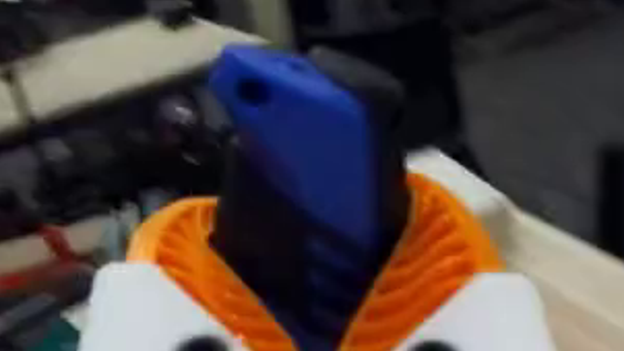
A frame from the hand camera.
- Along the viewing direction, how far away is point (73, 96) (centimeters)? Digits only.
= 252
- Can you tell me whether point (292, 312) or point (571, 38) is closer to the camera?
= point (292, 312)
- quick q: point (79, 108) under 110 cm from the cam? Yes or no?
= no
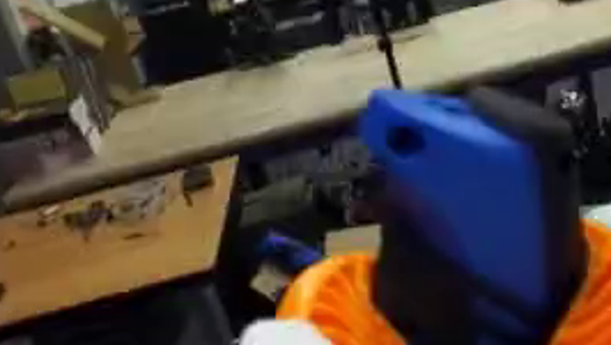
- Along the viewing direction, how far away is point (240, 242) (centimeters)? Digits only.
= 179
- Can you tell me whether point (325, 123) or point (97, 318) is closer to the camera?
= point (97, 318)
- quick q: point (113, 330) under 130 cm from the cam? Yes or no?
= no
